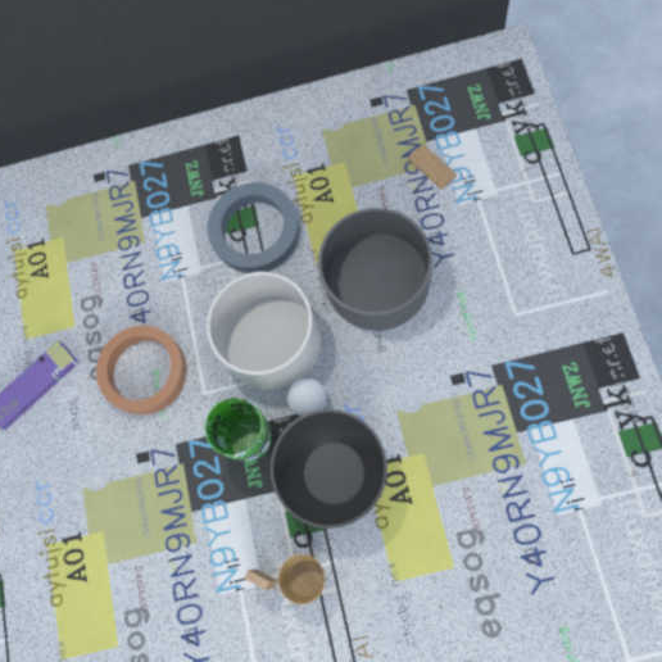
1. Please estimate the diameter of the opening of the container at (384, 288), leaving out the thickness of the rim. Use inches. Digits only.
4.6
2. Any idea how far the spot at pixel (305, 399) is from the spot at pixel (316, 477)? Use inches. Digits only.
3.5
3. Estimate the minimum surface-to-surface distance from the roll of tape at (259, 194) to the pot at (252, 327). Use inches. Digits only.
1.2
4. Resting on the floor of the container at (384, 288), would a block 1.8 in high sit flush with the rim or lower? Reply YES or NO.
YES.
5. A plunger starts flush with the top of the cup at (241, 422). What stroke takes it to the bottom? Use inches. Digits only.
3.3
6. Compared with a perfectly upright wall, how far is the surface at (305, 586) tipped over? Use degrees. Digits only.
90
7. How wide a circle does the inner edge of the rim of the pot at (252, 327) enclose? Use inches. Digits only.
4.2
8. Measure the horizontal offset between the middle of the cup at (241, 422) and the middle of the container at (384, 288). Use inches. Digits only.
9.2
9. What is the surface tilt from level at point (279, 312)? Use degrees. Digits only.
0
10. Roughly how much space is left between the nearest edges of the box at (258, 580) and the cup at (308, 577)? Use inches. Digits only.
0.3
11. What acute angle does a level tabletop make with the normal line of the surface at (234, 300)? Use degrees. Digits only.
0
